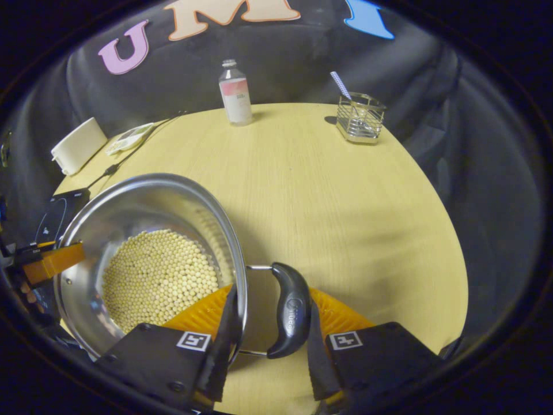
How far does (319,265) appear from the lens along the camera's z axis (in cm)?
19.3

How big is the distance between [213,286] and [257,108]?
1.725ft

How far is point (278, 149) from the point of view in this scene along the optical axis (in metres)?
0.329

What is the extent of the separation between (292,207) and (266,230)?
0.167ft

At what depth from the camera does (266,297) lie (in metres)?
0.171

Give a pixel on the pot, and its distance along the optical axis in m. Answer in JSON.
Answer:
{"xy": [151, 207], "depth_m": 0.193}

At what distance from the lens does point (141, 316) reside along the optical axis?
0.457 feet

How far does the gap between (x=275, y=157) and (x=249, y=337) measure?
0.303 metres

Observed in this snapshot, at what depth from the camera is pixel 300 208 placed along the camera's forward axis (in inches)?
9.55

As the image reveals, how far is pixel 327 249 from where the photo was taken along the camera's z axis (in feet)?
0.673

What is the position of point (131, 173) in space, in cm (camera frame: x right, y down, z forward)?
(-32.1, -8.9, 31.5)

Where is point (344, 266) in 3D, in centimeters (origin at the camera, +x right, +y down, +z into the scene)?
(7.7, 7.5, 19.0)

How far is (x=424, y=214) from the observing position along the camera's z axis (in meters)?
0.228

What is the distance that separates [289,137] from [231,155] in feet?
0.414

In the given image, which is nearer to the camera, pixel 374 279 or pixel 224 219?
pixel 224 219

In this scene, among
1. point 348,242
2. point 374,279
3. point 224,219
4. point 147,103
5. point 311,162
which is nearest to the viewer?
point 224,219

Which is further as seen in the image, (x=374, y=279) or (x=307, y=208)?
(x=307, y=208)

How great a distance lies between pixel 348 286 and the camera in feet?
0.573
